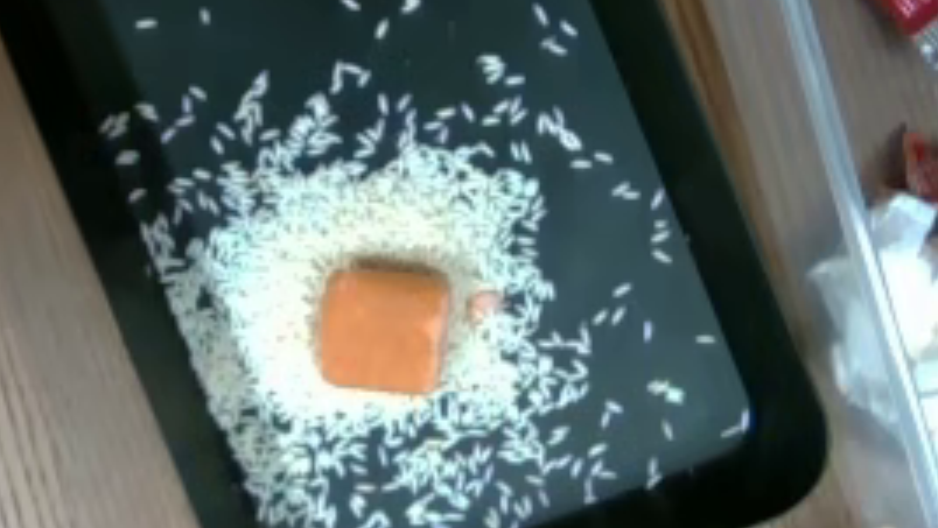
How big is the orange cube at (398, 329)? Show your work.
Physical size ≈ 3.9 cm
Edges: (318, 320), (444, 335)
Size in pixels = √((444 − 318)² + (335 − 320)²) = 127 px
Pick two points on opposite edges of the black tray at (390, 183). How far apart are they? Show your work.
Physical size ≈ 20.1 cm
Edges: (110, 296), (682, 67)
Size in pixels = √((682 − 110)² + (296 − 67)²) = 616 px
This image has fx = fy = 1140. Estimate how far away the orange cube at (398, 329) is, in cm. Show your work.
Depth = focal length × physical size / size in pixels = 1140 × 3.9 / 127 = 35.0 cm
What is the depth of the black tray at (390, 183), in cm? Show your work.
Depth = focal length × physical size / size in pixels = 1140 × 20.1 / 616 = 37.2 cm
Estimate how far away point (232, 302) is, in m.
0.382
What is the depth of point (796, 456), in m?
0.361
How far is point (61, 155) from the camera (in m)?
0.379
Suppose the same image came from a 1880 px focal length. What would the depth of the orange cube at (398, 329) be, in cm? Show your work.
Depth = focal length × physical size / size in pixels = 1880 × 3.9 / 127 = 57.7 cm
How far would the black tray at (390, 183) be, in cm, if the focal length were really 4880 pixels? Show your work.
Depth = focal length × physical size / size in pixels = 4880 × 20.1 / 616 = 159.2 cm
